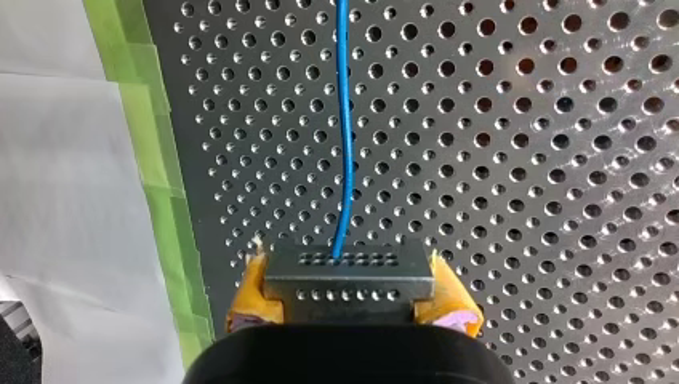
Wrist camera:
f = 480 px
Point x=152, y=74 is how far from the connector at x=349, y=271?
A. 1253 mm
B. 589 mm
C. 277 mm
Answer: C
900 mm: is point x=244, y=245 farther than that from the camera?
A. Yes
B. No
Answer: B
Distance, point x=593, y=234 to point x=82, y=197?
A. 187 mm
B. 597 mm
C. 406 mm
D. 275 mm
Answer: C
Estimate the camera's range to point x=200, y=109.
A. 333 mm
B. 534 mm
Answer: A
